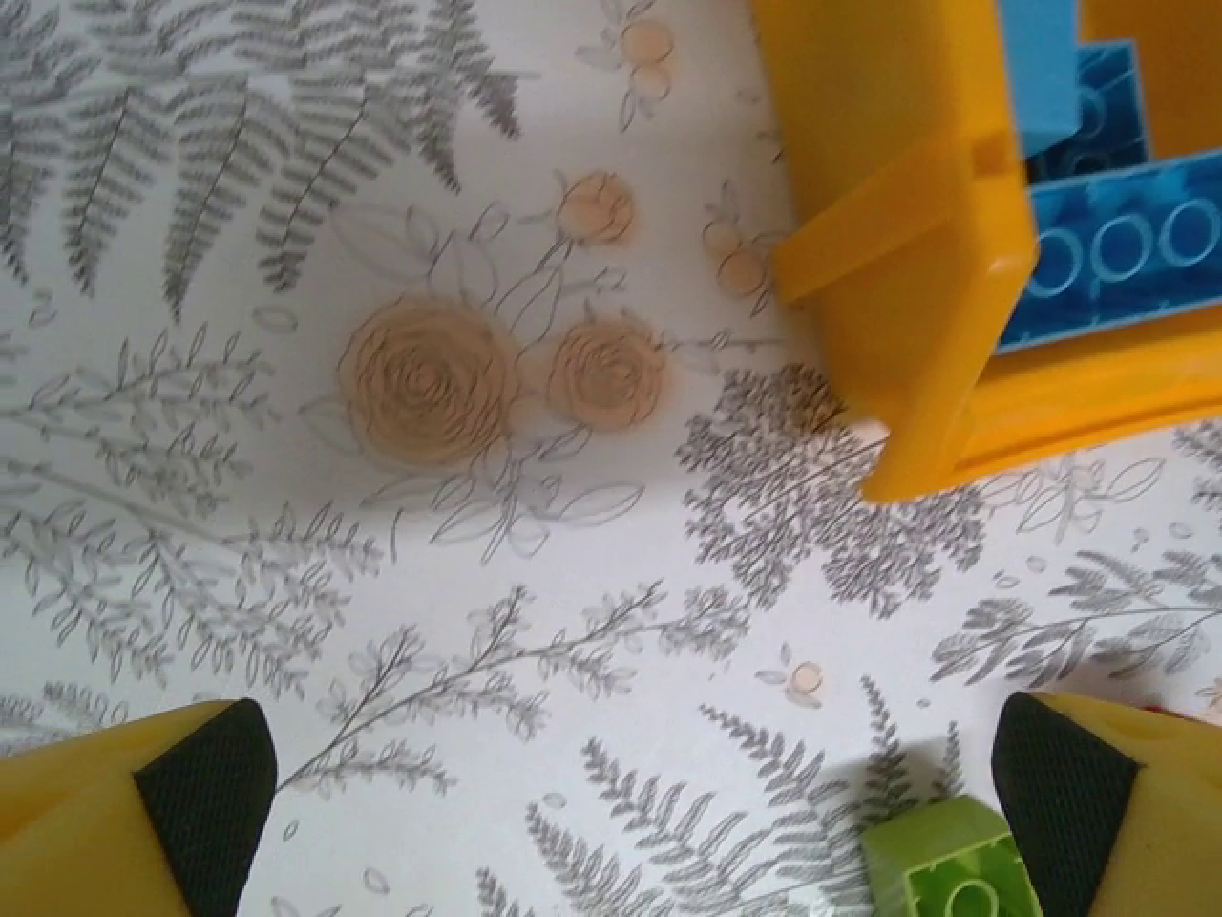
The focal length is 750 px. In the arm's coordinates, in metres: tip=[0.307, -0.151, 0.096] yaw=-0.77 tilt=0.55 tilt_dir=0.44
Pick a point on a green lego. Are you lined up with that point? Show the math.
Green lego: pixel (955, 870)
Going straight down, the gripper lands at: (554, 628)
Gap right in the image ≈ 0.090 m
Gap up in the image ≈ -0.057 m
Image right, in the arm's axes = (cos(yaw), sin(yaw)) = (cos(-0.77), sin(-0.77)) = (0.718, -0.696)
Image up, in the arm's axes = (-sin(yaw), cos(yaw)) = (0.696, 0.718)
Move = gap right × image right + gap up × image up = 0.090 × (0.718, -0.696) + (-0.057) × (0.696, 0.718) = (0.025, -0.104) m
Target = tip + move = (0.307, -0.151) + (0.025, -0.104) = (0.332, -0.255) m
Length of the move = √(0.025² + (-0.104)²) = 0.107 m
Lined up (within 0.02 m)? 0.107 ≥ 0.02, so no
